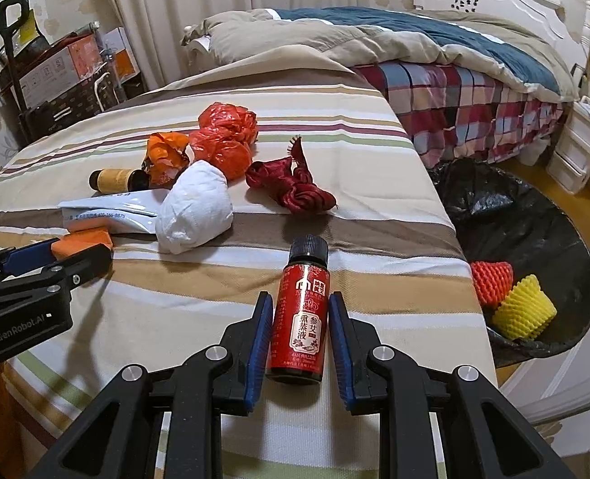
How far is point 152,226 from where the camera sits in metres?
0.171

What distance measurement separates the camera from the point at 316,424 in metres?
0.098

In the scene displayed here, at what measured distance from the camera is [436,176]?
29.8cm

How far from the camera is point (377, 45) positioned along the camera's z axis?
0.420m

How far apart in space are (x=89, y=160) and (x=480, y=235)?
527 mm

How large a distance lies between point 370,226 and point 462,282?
0.064 meters

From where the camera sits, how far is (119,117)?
0.345 meters

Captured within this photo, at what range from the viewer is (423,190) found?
7.22 inches

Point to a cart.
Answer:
[51, 71]

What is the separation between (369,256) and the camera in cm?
15.0

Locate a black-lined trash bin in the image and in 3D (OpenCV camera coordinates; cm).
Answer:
(527,230), at (32.8, -1.0, 29.4)

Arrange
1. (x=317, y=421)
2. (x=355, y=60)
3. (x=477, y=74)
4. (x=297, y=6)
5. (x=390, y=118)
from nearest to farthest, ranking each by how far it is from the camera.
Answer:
(x=317, y=421)
(x=390, y=118)
(x=355, y=60)
(x=477, y=74)
(x=297, y=6)

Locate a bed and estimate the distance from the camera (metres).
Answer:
[437,58], 0.487 metres

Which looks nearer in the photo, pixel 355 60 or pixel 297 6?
pixel 355 60

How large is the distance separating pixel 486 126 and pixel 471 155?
0.113 m

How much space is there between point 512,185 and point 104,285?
1.534 feet

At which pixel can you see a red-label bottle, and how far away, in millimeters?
(301, 325), 106 millimeters

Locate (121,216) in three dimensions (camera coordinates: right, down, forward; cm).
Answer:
(-11.9, -1.5, 16.6)

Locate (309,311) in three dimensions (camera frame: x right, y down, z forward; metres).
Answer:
(0.006, 0.029, 0.110)

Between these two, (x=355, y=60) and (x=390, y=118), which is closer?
(x=390, y=118)

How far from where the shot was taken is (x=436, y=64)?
501mm
